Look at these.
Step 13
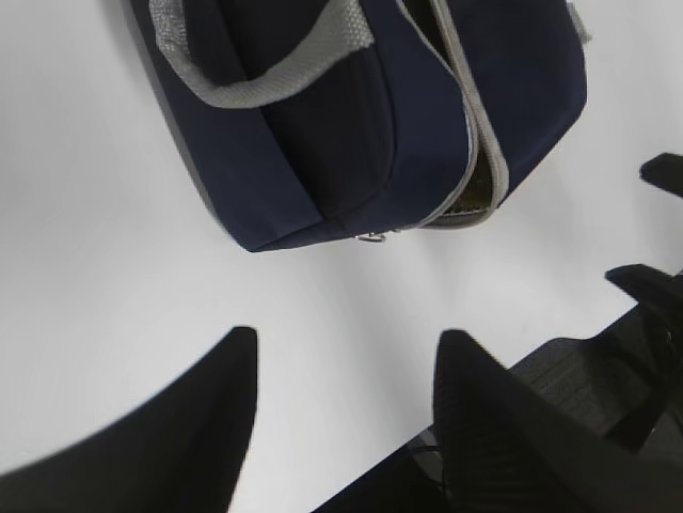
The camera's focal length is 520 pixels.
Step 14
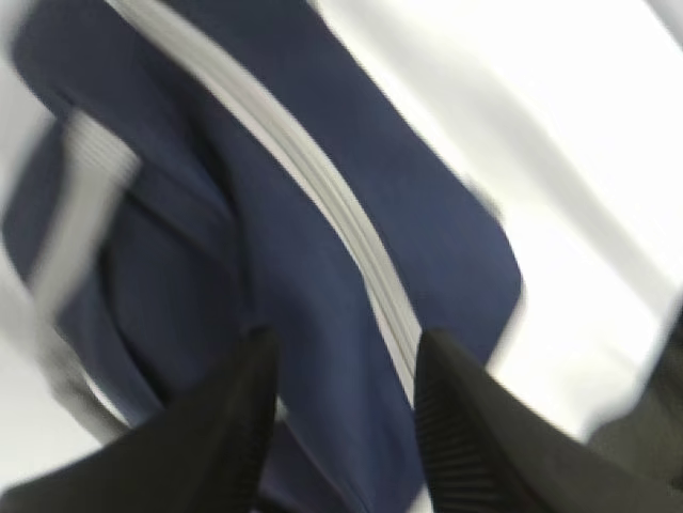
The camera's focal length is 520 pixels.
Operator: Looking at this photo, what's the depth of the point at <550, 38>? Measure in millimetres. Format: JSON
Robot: {"value_mm": 530}
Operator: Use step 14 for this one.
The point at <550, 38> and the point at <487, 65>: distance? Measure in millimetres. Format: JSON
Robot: {"value_mm": 90}
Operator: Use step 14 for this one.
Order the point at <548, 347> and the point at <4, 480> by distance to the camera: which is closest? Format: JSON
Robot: {"value": "point at <4, 480>"}
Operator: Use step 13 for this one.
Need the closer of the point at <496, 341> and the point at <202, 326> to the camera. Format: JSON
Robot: {"value": "point at <202, 326>"}
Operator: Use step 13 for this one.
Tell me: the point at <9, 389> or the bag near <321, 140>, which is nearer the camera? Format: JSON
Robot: {"value": "bag near <321, 140>"}
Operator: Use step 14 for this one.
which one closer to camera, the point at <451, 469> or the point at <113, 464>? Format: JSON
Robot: {"value": "point at <113, 464>"}
